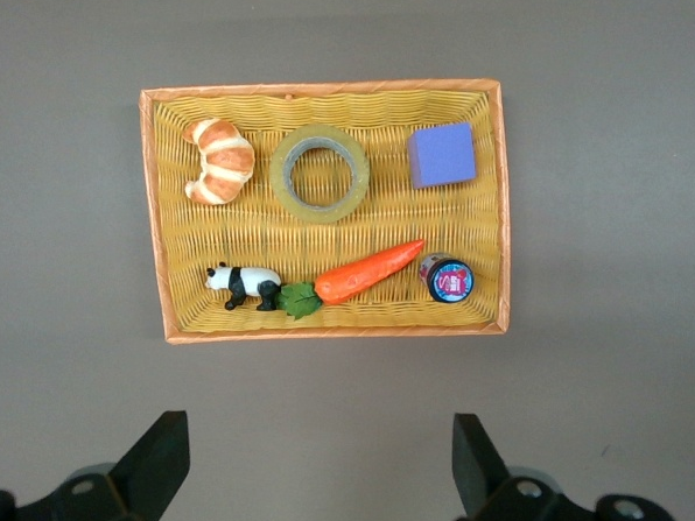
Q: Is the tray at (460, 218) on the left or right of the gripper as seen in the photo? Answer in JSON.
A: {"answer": "right"}
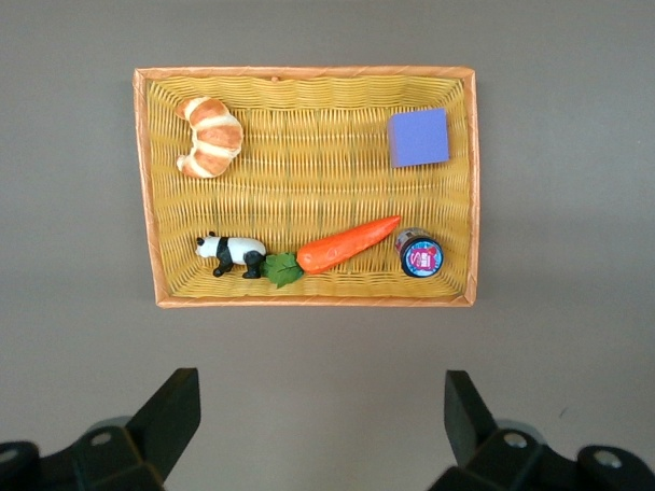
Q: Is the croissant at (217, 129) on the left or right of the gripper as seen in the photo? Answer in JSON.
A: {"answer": "left"}
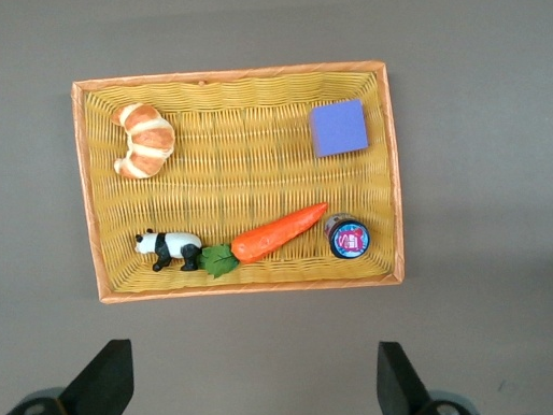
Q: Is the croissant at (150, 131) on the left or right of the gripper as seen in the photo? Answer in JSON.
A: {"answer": "left"}
